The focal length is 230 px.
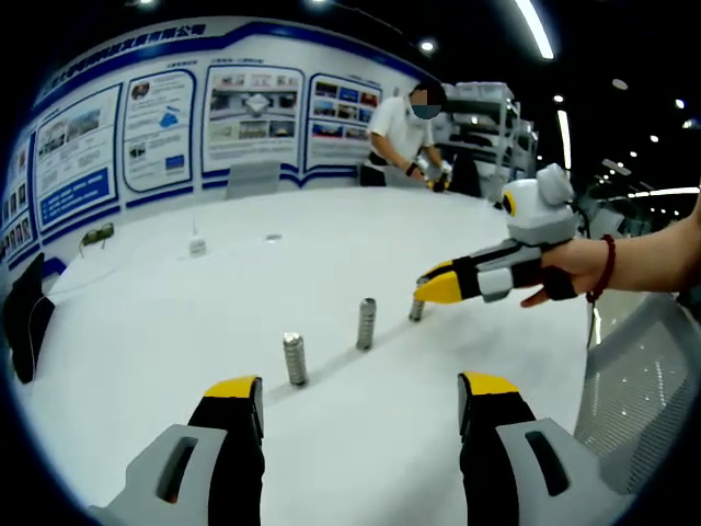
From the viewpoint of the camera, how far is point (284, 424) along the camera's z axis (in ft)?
0.475

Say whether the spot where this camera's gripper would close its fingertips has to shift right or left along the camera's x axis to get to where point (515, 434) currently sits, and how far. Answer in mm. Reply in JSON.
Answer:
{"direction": "right", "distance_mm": 51}

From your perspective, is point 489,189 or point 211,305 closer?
point 211,305

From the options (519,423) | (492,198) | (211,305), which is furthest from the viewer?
(492,198)

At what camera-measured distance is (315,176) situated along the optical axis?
7.581 ft

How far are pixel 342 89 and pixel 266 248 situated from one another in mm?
2433

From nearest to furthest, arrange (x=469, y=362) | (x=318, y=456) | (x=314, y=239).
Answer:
(x=318, y=456), (x=469, y=362), (x=314, y=239)

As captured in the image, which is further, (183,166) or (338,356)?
(183,166)

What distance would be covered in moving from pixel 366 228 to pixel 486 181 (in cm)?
217.2

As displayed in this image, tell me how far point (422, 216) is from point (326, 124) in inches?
76.64

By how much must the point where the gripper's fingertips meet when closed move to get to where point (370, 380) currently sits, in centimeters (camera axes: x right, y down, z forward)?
(1.0, 4.2, 7.7)

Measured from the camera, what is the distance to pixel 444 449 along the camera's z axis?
0.128 m

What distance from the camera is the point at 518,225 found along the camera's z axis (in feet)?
0.612

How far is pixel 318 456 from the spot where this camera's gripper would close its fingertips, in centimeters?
8.2

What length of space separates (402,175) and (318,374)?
1527 millimetres

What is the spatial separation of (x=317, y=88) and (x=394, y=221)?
209.9cm

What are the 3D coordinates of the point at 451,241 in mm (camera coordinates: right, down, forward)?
(243, -69, 553)

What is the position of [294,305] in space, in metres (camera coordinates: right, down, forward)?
(-0.079, 0.046, 0.286)

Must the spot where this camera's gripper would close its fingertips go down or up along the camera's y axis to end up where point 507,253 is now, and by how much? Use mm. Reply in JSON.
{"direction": "up", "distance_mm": 75}

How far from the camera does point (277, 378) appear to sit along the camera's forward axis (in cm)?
18.5

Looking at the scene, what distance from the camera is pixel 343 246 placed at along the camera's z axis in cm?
47.1

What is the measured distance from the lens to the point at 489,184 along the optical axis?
2.007m

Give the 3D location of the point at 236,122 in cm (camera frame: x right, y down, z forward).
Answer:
(-105.2, -128.6, 154.0)

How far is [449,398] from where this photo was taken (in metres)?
0.173

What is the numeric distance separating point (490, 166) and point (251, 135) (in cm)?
326.8

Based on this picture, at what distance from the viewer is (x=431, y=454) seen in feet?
0.413

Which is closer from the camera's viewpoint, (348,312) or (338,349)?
(338,349)
